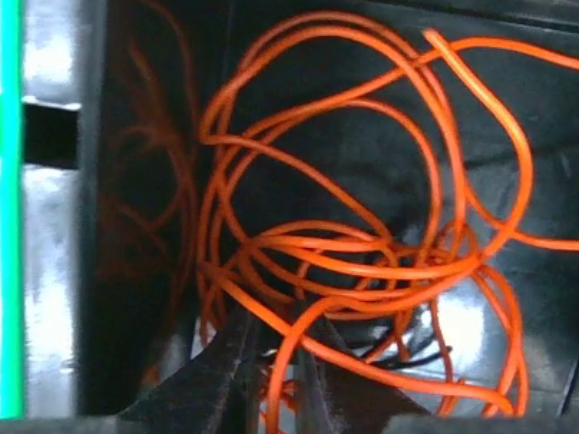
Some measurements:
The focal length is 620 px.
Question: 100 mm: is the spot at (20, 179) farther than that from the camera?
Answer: nope

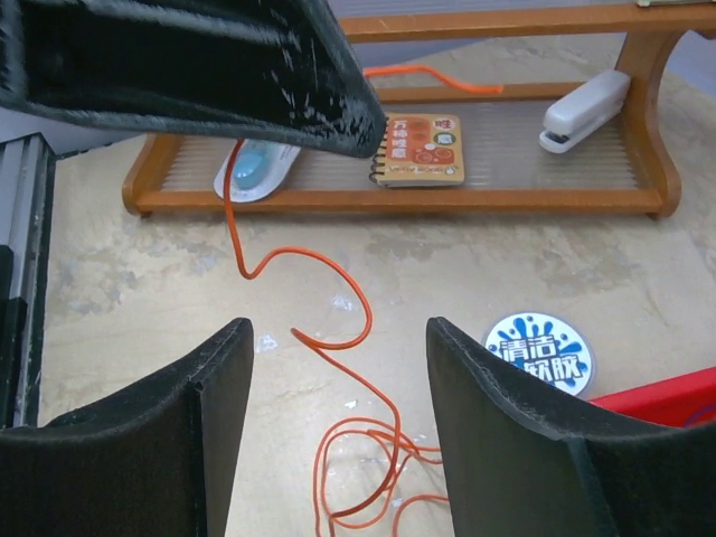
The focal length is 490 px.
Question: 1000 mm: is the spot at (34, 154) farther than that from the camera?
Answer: nope

